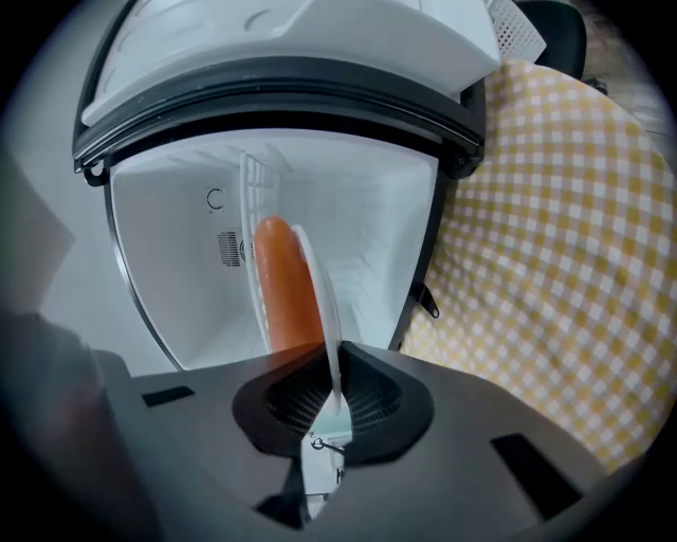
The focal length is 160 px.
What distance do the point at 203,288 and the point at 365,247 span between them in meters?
0.376

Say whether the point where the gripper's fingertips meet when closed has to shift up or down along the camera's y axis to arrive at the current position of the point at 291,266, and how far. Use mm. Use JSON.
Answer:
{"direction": "up", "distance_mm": 54}

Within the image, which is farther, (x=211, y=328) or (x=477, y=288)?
(x=211, y=328)

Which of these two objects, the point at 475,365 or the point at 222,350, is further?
the point at 222,350

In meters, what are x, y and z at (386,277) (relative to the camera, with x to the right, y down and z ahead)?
(0.076, 0.016, 0.254)

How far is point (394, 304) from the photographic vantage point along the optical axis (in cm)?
23.5

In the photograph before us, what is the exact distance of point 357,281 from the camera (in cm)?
40.8

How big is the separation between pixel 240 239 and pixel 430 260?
36.5 centimetres

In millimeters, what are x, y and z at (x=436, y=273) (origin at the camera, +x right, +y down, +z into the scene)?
(130, 8, 196)

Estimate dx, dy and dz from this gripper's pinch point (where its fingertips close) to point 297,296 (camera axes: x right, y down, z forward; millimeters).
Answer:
(-21, -33, -1)

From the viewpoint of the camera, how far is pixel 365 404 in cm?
7.6

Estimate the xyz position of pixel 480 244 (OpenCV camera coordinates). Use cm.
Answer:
(14.7, -2.5, 13.4)

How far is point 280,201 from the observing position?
12.09 inches

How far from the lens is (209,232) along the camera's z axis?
28.7cm

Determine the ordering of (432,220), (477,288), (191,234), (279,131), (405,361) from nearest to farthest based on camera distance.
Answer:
(405,361) → (279,131) → (477,288) → (432,220) → (191,234)

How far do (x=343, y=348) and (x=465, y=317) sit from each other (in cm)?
15.0

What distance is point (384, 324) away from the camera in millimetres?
259

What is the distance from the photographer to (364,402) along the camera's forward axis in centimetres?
7.7

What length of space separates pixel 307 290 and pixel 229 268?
0.330 meters

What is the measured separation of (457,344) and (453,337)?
0.011 meters

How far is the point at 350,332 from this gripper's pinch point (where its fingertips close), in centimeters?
27.7

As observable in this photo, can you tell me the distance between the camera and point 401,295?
217 mm

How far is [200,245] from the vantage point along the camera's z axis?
27.6 cm

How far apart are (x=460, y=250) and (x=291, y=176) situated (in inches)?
12.15

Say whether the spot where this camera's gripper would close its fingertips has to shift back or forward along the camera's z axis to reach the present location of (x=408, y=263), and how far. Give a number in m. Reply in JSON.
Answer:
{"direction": "forward", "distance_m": 0.093}

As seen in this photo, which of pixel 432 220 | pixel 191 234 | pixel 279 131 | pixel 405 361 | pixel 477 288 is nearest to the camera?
pixel 405 361

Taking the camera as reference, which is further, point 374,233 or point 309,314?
point 374,233
